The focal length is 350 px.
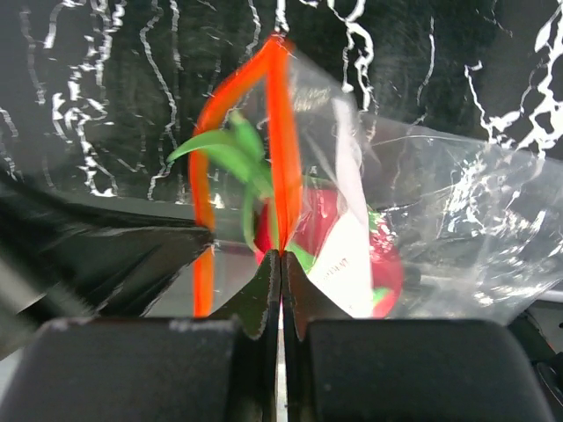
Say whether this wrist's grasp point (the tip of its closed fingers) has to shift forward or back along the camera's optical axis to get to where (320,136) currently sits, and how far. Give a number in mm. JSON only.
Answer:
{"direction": "forward", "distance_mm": 105}

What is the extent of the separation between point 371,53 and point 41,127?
0.889 ft

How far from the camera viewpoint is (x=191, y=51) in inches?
9.79

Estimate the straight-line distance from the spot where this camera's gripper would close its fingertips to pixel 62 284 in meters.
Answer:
0.099

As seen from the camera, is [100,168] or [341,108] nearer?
[341,108]

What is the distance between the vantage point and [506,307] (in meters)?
0.285

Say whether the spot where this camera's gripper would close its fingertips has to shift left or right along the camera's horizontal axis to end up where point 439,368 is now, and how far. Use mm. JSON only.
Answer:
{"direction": "right", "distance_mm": 16}

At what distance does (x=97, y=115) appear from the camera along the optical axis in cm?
27.6

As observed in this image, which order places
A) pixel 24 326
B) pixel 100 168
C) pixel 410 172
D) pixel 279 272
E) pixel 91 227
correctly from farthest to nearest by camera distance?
pixel 100 168
pixel 410 172
pixel 91 227
pixel 24 326
pixel 279 272

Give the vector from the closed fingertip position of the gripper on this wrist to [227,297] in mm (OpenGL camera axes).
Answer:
(-52, -58, -173)

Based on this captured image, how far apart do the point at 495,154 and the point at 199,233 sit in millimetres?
216

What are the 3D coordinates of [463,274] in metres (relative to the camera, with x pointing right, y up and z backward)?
(0.149, -0.050, -0.286)

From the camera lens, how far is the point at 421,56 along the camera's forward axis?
0.757ft

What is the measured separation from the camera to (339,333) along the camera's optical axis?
3.3cm

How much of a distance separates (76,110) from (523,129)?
33.9 cm

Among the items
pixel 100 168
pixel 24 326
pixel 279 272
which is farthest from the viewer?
pixel 100 168

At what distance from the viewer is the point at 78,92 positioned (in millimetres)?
271

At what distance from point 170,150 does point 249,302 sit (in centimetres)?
22.0

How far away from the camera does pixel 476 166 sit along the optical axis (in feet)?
0.829

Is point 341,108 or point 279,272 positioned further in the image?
point 341,108

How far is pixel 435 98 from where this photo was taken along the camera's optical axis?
0.785 ft

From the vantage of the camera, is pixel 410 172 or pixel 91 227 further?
pixel 410 172

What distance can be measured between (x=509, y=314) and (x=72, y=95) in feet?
1.297

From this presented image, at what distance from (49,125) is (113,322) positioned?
0.319 metres

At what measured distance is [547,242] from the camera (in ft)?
0.876

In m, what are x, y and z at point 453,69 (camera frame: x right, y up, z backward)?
(0.114, 0.098, -0.231)

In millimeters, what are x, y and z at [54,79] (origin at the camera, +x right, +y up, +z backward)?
(-182, 107, -269)
